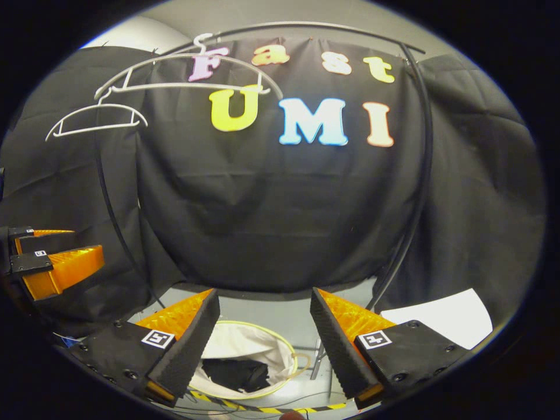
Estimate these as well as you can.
How far away does the spot at pixel (293, 143) sit from the point where this was shot? In cm, please.

82.7

How far away does the spot at pixel (247, 128) sit from the point where this was shot? In cm, please.

81.0

Nearer to camera: the spot at pixel (305, 218), or the spot at pixel (357, 259)?

spot at pixel (305, 218)

Please determine whether the spot at pixel (376, 162) is closer to the camera than the spot at pixel (298, 286).

yes

Compute the depth of the spot at pixel (119, 153) in camera coordinates. In cm, please.

65.9

Q: distance between the spot at pixel (305, 218) and the spot at pixel (119, 153)? In cm, please.

107.3

